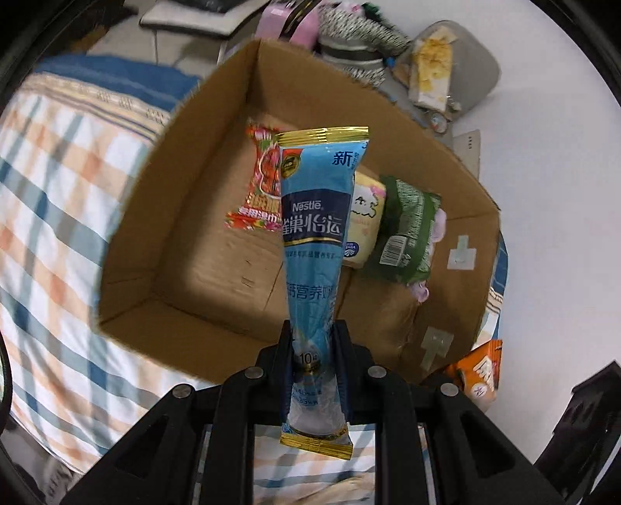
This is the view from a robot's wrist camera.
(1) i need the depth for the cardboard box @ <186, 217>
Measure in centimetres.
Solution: 20.5 cm
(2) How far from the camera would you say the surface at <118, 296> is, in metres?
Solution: 0.127 m
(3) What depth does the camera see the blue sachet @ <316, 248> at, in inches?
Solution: 3.5 in
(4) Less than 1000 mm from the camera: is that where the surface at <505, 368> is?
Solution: yep
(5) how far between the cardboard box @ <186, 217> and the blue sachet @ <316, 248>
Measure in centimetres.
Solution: 17.4 cm
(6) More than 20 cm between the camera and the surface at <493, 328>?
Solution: yep
